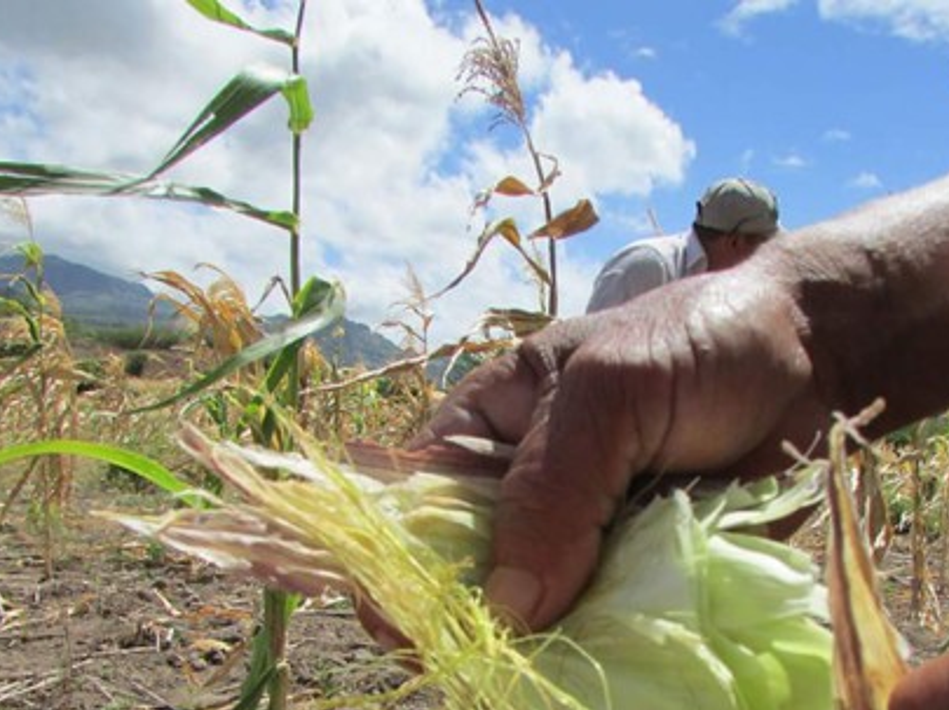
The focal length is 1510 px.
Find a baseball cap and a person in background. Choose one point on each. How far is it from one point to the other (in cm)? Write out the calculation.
Baseball cap: pixel (739, 207), depth ≈ 406.9 cm
Person in background: pixel (694, 247), depth ≈ 404.9 cm
Offset across the image ≈ 16.4 cm
Depth offset = 406.9 − 404.9 = 2.0 cm
Distance = √(offset across the image² + depth offset²) = √(16.4² + 2.0²) = 16.5 cm
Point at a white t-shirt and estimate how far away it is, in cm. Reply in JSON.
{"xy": [647, 268], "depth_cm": 366.3}
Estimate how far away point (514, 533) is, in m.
1.57
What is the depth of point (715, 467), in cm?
165.4
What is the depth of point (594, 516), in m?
1.58
